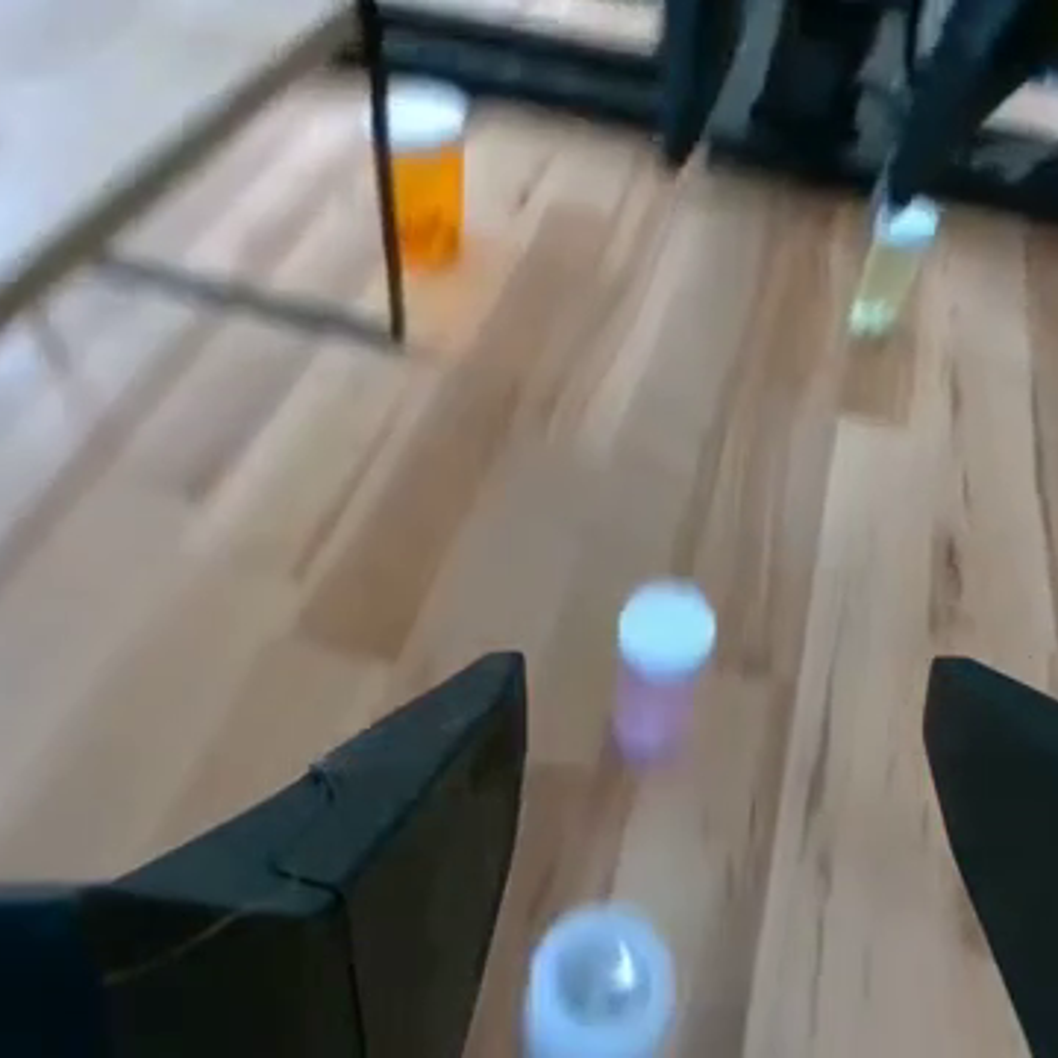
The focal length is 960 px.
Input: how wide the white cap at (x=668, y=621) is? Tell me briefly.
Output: Close to 27 millimeters.
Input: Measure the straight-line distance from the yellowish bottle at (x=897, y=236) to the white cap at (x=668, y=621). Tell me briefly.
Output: Somewhere around 236 millimeters.
